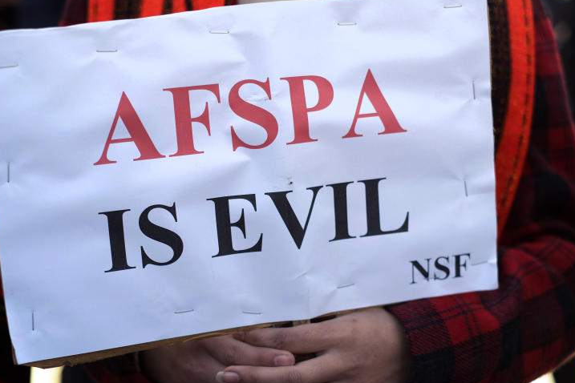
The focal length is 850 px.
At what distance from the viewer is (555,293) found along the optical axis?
51.5 inches

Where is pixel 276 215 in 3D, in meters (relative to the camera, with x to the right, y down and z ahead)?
(-0.01, 0.03, 1.12)

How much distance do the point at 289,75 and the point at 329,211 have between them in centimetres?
19

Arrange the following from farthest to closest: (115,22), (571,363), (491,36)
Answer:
(571,363) > (491,36) > (115,22)

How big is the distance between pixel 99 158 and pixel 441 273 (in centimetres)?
50

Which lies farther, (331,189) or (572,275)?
(572,275)

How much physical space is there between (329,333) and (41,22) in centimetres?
172

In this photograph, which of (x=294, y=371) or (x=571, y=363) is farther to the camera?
(x=571, y=363)

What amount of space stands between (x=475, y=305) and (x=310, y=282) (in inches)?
11.1

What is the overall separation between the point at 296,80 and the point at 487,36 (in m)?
0.29

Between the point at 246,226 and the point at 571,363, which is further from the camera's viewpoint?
the point at 571,363

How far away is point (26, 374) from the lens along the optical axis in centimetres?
137

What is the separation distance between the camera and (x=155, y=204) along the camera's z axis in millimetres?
1101

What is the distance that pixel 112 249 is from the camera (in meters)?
1.10

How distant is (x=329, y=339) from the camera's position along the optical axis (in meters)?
1.16

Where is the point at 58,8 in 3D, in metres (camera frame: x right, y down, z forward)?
(-0.69, -0.56, 2.59)

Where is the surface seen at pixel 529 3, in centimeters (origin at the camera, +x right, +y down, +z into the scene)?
(39, -30, 135)

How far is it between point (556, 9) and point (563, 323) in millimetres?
1734

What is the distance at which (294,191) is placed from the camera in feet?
3.68

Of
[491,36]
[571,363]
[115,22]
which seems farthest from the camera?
[571,363]

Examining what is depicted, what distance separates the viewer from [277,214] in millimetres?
1120

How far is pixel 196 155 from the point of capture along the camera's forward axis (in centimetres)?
111

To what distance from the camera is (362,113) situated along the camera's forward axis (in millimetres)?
1146
